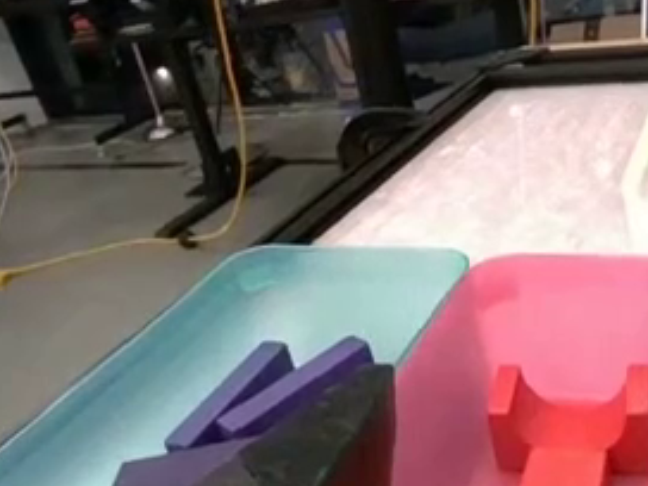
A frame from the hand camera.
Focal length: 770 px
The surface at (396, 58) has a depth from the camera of 2.1 meters.
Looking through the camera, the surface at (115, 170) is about 4.1 meters away.
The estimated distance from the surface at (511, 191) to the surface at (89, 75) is 4.3 meters.
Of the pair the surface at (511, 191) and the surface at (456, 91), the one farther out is the surface at (456, 91).
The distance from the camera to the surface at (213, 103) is 3.8 meters.
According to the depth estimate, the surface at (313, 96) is 4.1 meters from the camera.
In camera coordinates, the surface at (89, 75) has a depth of 4.5 meters.
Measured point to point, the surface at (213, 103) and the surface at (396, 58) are 1.8 meters apart.
